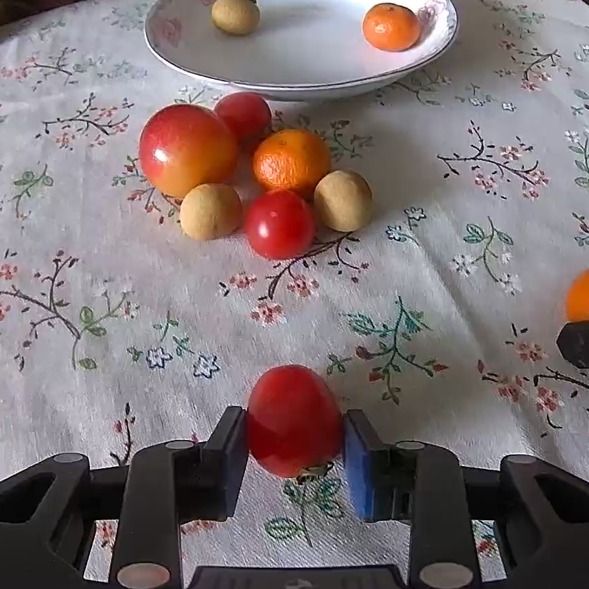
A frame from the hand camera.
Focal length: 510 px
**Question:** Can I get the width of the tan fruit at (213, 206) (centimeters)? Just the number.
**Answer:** 2.5

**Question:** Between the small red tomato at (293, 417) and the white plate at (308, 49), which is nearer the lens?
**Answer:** small red tomato

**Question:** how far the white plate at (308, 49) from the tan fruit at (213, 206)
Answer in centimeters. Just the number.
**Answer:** 14.5

